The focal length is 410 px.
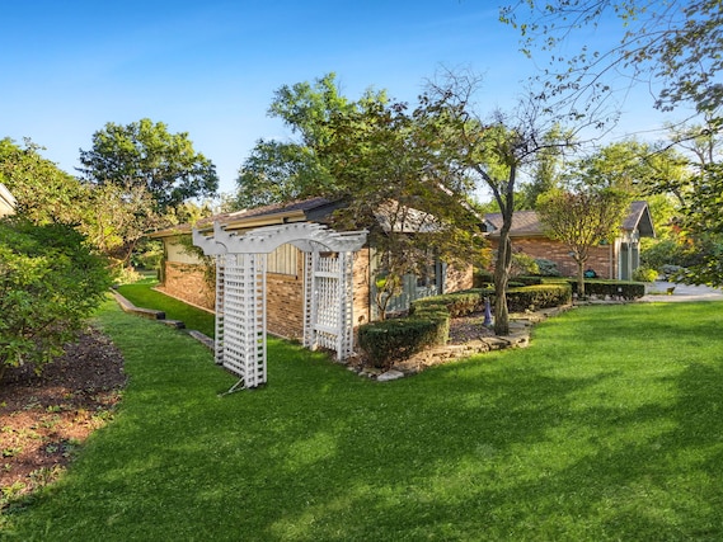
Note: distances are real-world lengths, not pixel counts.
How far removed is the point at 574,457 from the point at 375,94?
31.3 meters

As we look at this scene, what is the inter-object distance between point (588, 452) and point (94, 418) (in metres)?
5.79

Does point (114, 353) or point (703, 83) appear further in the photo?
point (114, 353)

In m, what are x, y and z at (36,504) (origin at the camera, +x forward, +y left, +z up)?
(3.37, 2.78, -1.99)

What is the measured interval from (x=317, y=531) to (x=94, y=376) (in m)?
5.45

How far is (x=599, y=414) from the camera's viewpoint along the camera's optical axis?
512 cm

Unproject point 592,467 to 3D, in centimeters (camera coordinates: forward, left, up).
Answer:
(390, -218, -185)

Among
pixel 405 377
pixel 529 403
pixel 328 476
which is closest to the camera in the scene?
pixel 328 476

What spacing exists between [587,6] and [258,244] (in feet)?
17.2

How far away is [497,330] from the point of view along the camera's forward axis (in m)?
9.26

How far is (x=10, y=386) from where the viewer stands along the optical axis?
592cm

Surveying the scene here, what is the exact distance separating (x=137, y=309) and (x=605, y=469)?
1362 centimetres

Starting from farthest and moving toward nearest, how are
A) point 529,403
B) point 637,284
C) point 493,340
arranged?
point 637,284, point 493,340, point 529,403

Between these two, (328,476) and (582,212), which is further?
(582,212)

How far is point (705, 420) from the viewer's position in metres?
4.76

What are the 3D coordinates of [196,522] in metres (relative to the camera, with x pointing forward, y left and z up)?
(3.19, 1.32, -2.00)

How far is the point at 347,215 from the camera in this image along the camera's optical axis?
885 centimetres

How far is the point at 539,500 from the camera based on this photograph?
343 cm

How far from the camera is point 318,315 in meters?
8.97

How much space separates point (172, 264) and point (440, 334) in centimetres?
1547

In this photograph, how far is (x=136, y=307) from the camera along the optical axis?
13.8 metres

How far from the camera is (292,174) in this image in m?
31.7

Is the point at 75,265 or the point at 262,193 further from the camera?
the point at 262,193
